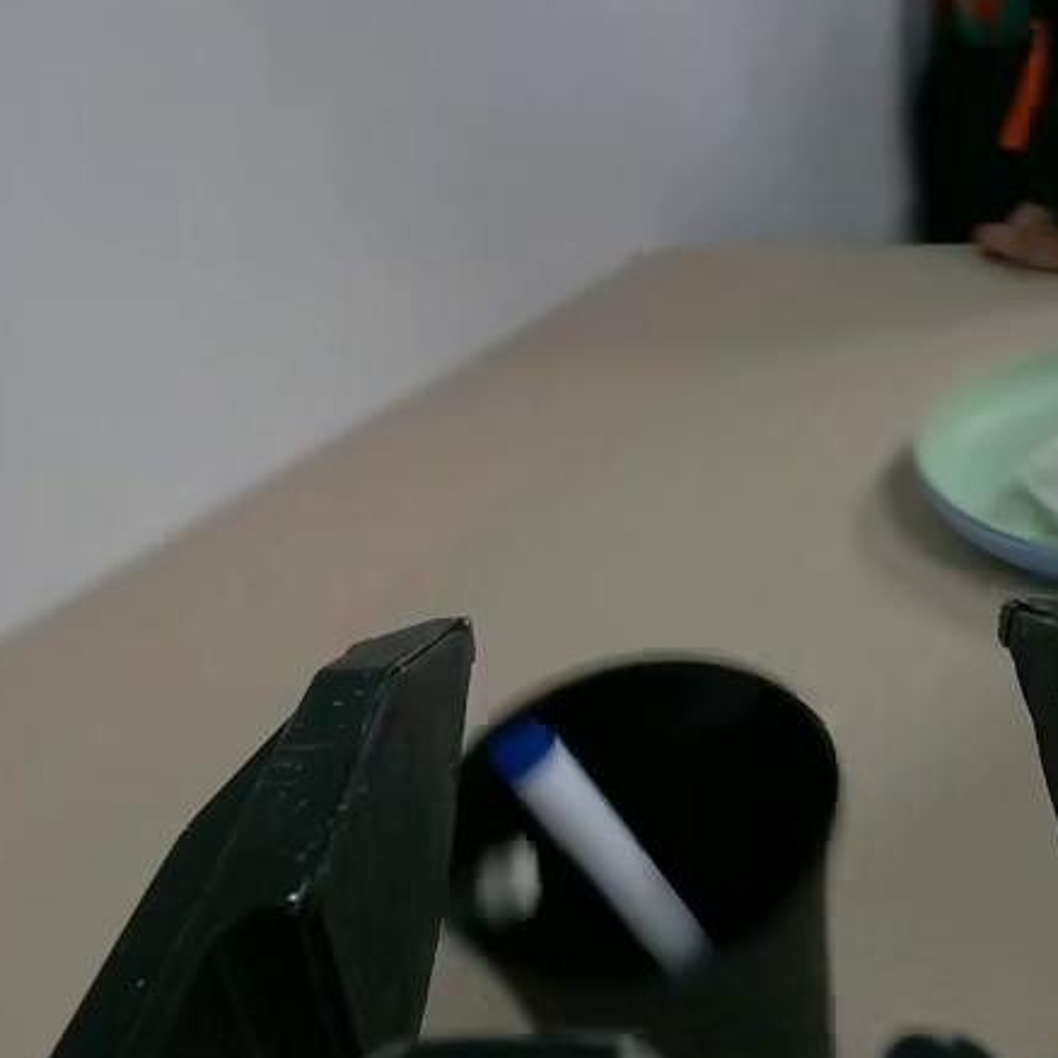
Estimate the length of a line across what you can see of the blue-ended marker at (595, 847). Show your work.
True size ≈ 1.3 cm
Edges: (575, 864), (625, 825)
Size in the image = √((625 − 575)² + (864 − 825)²) = 63 px
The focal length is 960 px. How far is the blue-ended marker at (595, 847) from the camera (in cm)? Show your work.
Distance = focal length × true size / size in the image = 960 × 1.3 / 63 = 19.8 cm
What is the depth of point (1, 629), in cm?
52.8
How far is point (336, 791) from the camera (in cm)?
6.7
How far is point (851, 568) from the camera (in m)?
0.412
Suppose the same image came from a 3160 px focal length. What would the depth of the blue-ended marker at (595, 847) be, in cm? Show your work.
Distance = focal length × true size / size in the image = 3160 × 1.3 / 63 = 65.2 cm
